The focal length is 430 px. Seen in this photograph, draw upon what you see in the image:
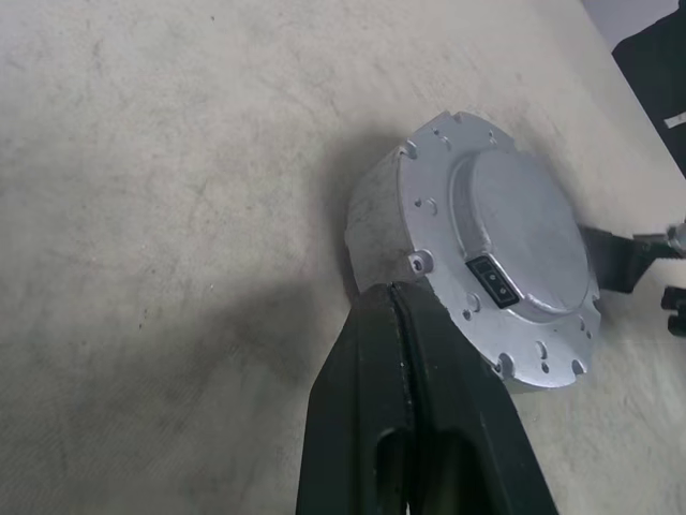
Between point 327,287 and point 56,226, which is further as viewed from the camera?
point 327,287

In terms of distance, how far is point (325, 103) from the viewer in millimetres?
161

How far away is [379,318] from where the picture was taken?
7.7 cm

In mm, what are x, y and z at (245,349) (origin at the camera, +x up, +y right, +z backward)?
(-23, -25, -109)

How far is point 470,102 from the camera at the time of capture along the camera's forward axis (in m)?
0.234

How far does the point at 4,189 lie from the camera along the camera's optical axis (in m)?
0.091

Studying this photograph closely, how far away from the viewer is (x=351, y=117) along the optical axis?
168 millimetres

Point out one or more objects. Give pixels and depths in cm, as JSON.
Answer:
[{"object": "lid", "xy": [504, 251], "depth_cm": 12.4}]

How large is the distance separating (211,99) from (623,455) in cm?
23.6

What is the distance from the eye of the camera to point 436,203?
12.4 cm

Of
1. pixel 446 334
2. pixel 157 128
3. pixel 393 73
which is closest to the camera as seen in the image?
pixel 446 334

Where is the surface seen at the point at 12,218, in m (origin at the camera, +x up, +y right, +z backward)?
(0.009, -0.072, -0.090)

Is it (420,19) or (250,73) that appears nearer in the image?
(250,73)

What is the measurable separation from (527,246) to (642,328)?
0.192 m

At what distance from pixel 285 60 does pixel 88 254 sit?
0.333 feet

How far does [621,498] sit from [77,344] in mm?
223

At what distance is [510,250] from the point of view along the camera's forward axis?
127 millimetres

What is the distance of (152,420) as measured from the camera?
9.3 cm
